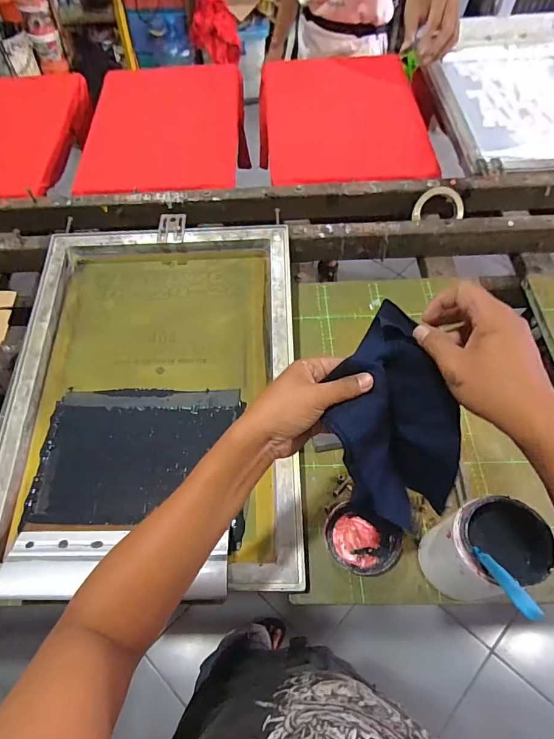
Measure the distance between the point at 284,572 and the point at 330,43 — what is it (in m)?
1.489

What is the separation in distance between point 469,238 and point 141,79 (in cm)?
98.1

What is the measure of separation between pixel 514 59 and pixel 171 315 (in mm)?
1295

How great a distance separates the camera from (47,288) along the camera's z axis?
0.756 metres

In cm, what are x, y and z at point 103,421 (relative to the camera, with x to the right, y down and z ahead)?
(-28.7, 8.9, 64.0)

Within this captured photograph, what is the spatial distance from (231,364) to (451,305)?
0.416m

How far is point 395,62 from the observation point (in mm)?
1326

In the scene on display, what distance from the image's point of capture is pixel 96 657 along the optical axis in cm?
26.7

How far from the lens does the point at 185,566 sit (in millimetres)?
331

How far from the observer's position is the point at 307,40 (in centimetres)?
142.0

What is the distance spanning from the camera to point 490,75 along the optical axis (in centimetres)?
132.7

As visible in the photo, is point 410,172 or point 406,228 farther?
point 410,172

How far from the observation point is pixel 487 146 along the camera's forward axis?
1148 mm

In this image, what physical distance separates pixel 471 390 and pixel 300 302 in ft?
1.724

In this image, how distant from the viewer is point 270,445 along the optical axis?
355 millimetres

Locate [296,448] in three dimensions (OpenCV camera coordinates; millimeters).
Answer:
(17, 76, 374)

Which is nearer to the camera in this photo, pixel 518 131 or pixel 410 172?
pixel 410 172

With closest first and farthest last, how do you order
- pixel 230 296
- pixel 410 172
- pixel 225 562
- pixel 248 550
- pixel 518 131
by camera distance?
1. pixel 225 562
2. pixel 248 550
3. pixel 230 296
4. pixel 410 172
5. pixel 518 131

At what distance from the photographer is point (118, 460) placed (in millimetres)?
602

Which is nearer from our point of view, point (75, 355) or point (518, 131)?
point (75, 355)

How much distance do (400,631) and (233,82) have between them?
1749mm

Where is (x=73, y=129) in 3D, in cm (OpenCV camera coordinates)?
(-58.8, -66.4, 124.3)

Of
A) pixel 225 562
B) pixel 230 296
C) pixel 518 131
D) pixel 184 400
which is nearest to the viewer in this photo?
pixel 225 562
